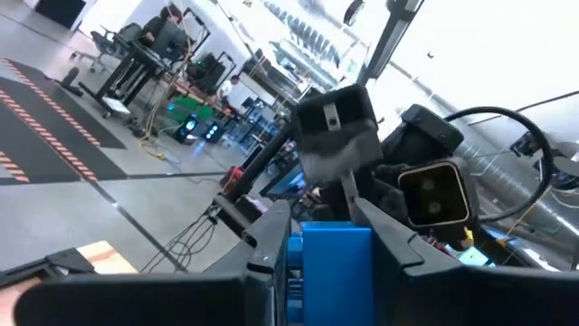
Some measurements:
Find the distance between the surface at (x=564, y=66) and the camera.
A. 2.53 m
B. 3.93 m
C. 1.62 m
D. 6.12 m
A
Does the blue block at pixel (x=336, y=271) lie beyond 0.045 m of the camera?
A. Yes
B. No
A
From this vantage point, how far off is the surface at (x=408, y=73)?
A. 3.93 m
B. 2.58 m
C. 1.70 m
A
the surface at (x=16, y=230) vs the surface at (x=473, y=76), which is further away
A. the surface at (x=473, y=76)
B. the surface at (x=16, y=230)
A
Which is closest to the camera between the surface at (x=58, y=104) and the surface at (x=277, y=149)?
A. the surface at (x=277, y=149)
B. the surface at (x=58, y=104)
A
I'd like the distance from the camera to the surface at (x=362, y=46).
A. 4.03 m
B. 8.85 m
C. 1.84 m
A
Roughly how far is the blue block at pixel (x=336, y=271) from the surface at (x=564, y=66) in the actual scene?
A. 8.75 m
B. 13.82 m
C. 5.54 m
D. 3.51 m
D
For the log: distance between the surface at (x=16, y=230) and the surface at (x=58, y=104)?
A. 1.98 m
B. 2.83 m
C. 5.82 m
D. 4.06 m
A
